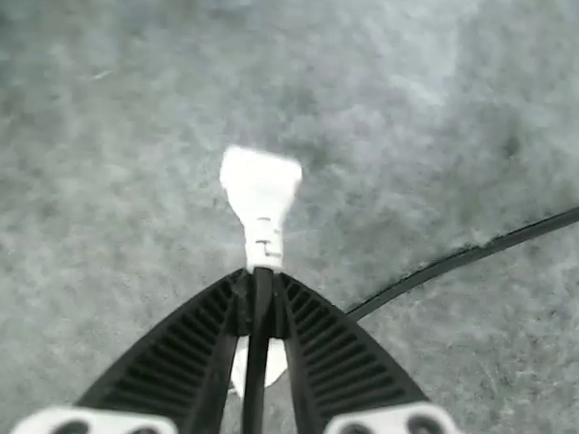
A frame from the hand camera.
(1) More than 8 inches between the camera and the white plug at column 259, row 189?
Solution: No
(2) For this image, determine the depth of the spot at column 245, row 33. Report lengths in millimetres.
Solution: Roughly 148 millimetres
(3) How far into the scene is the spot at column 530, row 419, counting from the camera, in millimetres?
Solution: Roughly 197 millimetres
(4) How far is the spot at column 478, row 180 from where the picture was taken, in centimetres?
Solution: Roughly 16.7 centimetres
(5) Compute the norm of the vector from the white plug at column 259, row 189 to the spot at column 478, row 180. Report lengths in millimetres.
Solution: Roughly 86 millimetres
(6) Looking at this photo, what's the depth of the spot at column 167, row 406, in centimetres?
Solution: Roughly 8.2 centimetres
